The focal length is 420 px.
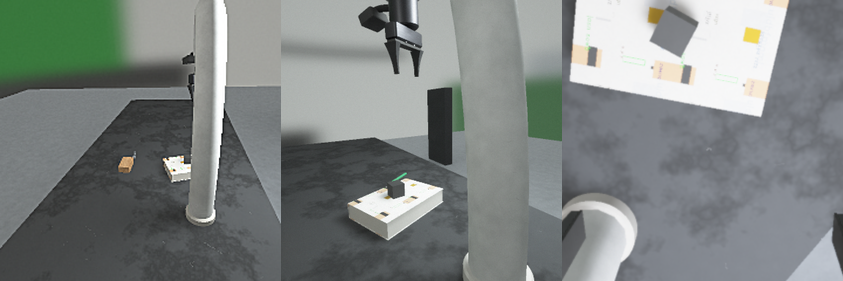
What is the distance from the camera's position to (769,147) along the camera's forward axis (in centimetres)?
46.2

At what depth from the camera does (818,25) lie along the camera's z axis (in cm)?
40.5

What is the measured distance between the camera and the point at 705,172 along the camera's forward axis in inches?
18.83

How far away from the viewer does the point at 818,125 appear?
448 millimetres

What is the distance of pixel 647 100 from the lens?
1.466 feet

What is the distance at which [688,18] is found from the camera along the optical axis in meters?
0.364
